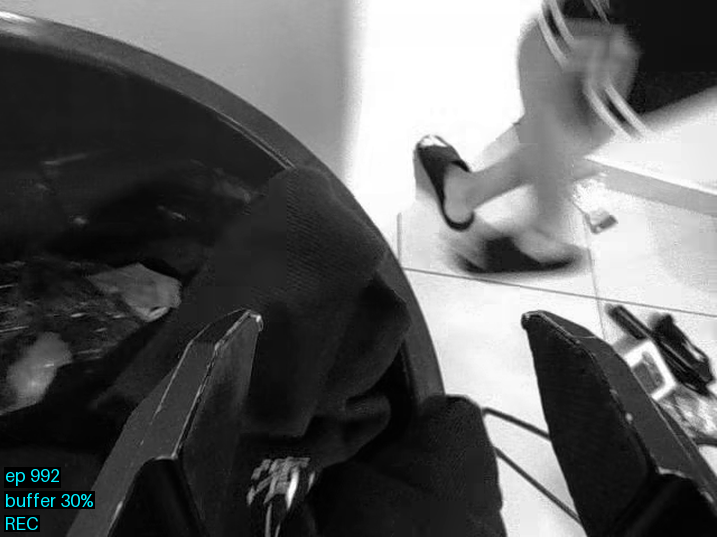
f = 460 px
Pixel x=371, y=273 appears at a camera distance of 14.4 centimetres.
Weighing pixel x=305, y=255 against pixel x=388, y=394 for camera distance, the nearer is pixel x=305, y=255.
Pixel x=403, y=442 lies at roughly 15.1 centimetres from the camera.
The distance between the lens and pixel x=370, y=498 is 14.2 centimetres.
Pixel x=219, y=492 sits 8.4 centimetres from the camera.
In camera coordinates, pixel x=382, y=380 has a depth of 17.6 centimetres.
